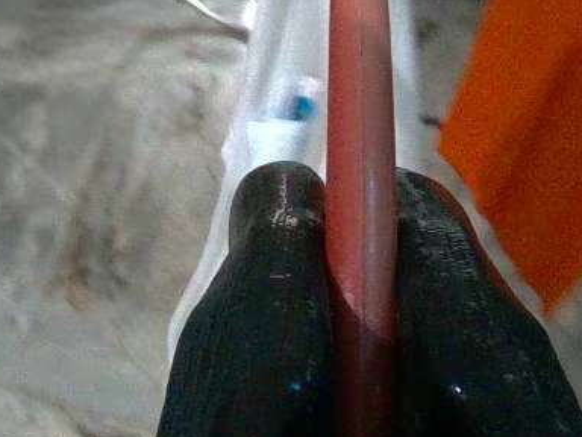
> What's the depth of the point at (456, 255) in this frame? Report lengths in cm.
About 6.9 cm
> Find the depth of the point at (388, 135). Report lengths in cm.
About 7.8 cm
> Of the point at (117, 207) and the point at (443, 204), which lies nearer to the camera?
The point at (443, 204)
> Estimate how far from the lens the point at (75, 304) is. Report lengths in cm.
About 102.0 cm
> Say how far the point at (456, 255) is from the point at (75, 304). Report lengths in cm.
About 102.8 cm
